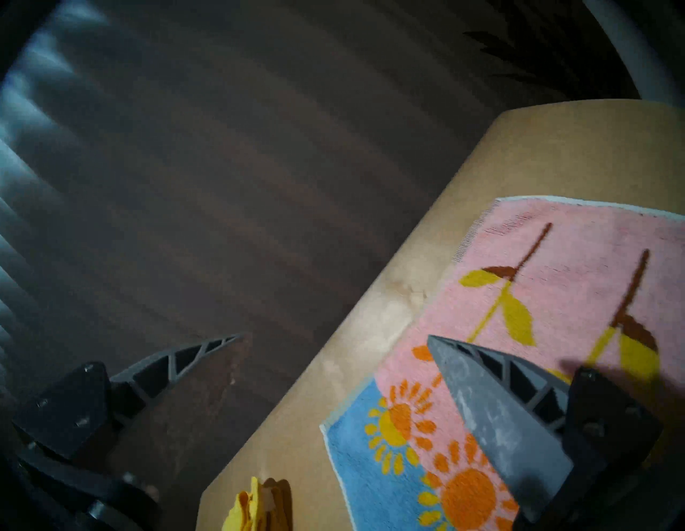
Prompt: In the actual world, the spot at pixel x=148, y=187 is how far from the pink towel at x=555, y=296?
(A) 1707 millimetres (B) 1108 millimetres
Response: B

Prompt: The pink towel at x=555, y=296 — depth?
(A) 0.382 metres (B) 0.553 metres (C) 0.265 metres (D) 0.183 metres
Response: D

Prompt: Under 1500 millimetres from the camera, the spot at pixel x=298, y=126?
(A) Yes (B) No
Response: A

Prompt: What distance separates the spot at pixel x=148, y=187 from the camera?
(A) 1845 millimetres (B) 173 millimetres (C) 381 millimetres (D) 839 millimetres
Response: D

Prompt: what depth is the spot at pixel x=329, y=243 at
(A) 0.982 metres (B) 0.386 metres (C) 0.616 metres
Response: A

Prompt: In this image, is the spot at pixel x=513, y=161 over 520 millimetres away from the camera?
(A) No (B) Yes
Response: A

